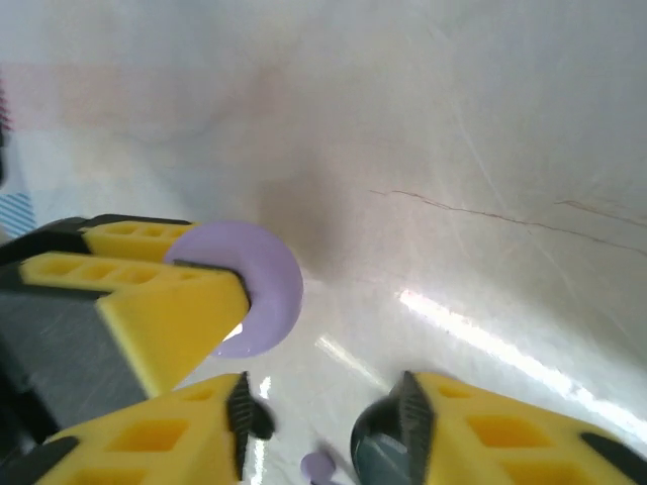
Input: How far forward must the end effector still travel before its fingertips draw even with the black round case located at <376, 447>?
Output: About 19 millimetres.
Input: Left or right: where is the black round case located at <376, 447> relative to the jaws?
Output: The black round case located at <376, 447>? right.
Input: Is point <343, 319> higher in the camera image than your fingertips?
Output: Yes.
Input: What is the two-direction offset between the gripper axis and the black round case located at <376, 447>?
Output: Move the gripper 17 millimetres right and 44 millimetres down.
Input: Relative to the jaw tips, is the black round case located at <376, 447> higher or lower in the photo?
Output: The black round case located at <376, 447> is lower in the photo.
